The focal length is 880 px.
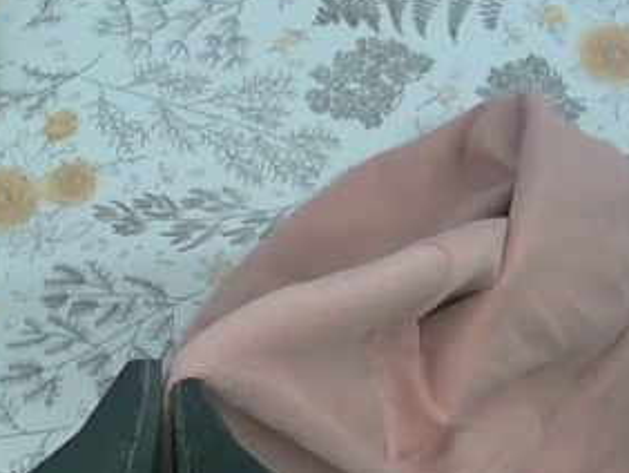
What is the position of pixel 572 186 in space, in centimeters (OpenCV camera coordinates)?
(11.0, -2.1, 40.4)

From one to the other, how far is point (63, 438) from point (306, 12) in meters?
0.288

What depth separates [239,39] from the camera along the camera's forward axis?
0.532 m

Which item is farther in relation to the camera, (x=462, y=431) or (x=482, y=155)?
(x=482, y=155)

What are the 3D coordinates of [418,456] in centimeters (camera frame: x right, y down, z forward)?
(4.0, 8.8, 35.6)

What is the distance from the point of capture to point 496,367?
359 mm

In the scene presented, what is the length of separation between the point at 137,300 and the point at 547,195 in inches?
8.45

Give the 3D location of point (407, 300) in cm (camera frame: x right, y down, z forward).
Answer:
(3.4, 2.4, 34.1)

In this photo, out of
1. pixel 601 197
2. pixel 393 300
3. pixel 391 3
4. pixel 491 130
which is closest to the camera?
pixel 393 300

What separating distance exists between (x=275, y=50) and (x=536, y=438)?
0.267 m

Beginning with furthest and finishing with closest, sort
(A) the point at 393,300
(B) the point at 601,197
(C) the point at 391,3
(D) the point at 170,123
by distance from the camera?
(C) the point at 391,3, (D) the point at 170,123, (B) the point at 601,197, (A) the point at 393,300

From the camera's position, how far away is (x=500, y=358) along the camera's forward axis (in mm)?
359

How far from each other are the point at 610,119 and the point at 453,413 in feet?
0.771

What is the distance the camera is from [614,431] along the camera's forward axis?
41.9 cm

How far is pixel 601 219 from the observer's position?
0.403 metres

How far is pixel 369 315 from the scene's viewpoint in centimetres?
33.5

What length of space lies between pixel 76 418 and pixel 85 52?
0.736 feet

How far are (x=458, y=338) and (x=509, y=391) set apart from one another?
0.044 meters

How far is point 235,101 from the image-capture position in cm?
51.6

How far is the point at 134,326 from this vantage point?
0.464 metres

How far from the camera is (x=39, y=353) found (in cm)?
45.7

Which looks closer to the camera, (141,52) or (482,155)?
(482,155)
